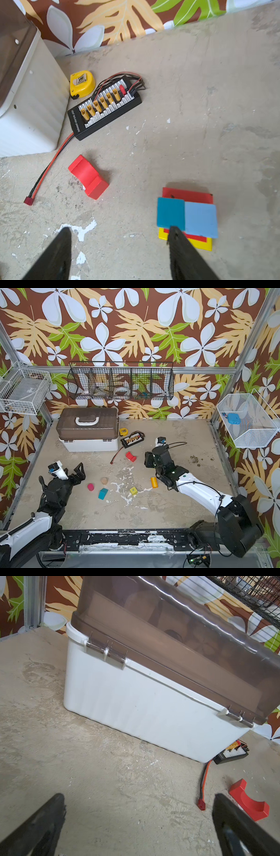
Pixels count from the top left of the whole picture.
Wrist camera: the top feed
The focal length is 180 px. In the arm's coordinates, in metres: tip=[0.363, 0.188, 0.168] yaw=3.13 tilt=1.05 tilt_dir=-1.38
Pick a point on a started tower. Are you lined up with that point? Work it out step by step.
Started tower: pixel (187, 219)
Spot straight below the gripper: (158, 245)
Offset right in the image ≈ 0.039 m
Offset up in the image ≈ 0.020 m
Image right, in the arm's axes = (cos(yaw), sin(yaw)) = (cos(3.13), sin(3.13)) = (-1.000, 0.012)
Image up, in the arm's axes = (-sin(yaw), cos(yaw)) = (-0.012, -1.000)
Move = offset right * image right + offset up * image up = 0.039 * (-1.000, 0.012) + 0.020 * (-0.012, -1.000) = (-0.039, -0.020) m
Goal = tip + move = (0.363, 0.188) + (-0.039, -0.020) = (0.324, 0.168) m
Length of the move = sqrt((-0.039)^2 + (-0.020)^2) = 0.044 m
Lined up (within 0.02 m)? 0.044 >= 0.02, so no
